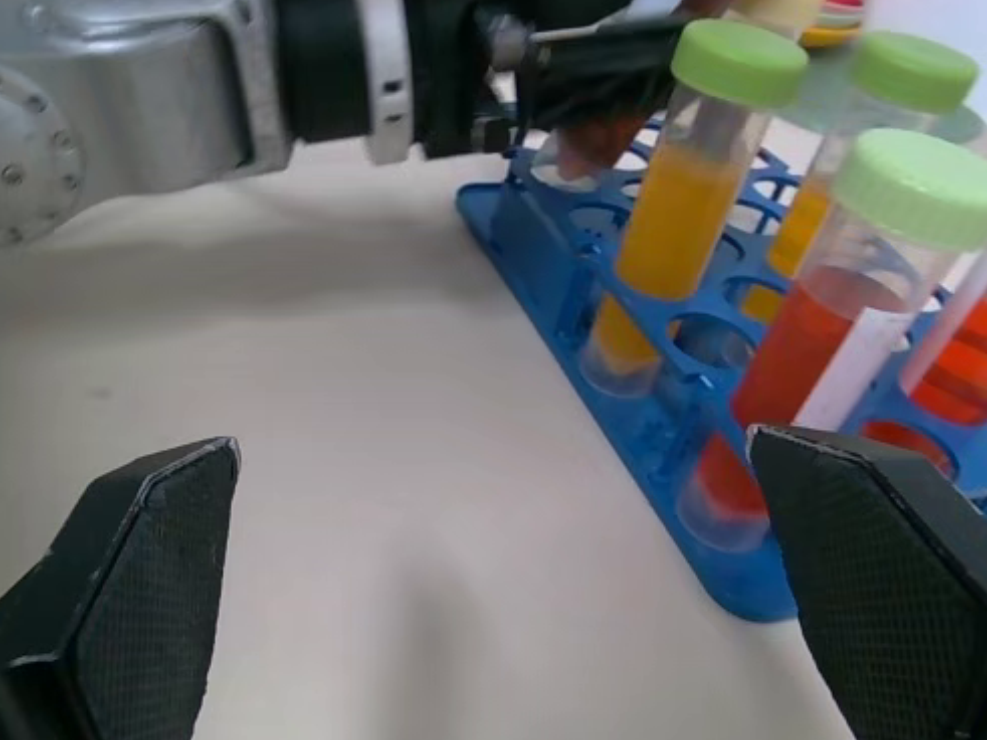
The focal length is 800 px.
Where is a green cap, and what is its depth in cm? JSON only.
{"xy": [742, 63], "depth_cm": 19.4}
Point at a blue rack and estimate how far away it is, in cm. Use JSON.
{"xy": [549, 240], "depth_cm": 27.4}
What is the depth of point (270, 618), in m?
0.186
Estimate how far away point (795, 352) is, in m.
0.185
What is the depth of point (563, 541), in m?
0.219
